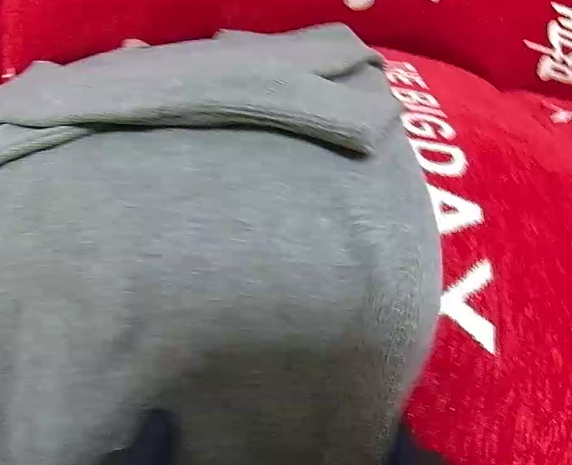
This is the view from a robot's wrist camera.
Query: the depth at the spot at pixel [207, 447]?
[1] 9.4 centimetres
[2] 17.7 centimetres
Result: [1]
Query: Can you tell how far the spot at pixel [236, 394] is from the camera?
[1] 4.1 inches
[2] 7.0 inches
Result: [1]
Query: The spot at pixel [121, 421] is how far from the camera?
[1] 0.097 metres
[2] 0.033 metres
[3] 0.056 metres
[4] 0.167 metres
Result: [1]
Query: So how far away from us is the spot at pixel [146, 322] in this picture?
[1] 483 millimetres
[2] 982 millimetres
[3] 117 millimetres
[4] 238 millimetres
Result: [3]
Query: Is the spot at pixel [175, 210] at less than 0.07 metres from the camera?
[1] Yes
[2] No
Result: [2]
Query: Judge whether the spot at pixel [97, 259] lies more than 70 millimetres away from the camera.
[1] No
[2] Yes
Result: [2]
